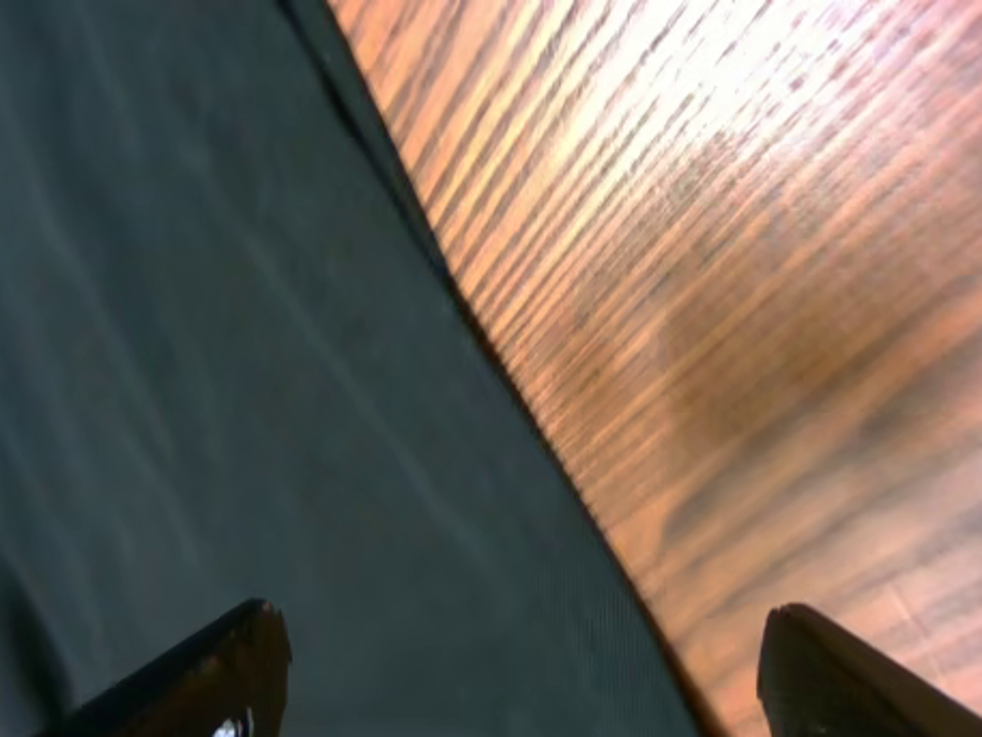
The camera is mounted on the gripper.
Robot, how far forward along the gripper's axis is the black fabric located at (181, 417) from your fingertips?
around 0.114 meters
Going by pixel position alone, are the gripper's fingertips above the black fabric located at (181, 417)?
no
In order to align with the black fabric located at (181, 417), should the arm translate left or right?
left
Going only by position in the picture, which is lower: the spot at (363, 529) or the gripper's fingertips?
the gripper's fingertips
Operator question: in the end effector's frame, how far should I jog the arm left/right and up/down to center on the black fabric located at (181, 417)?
0.104 meters to the left, 0.025 meters down
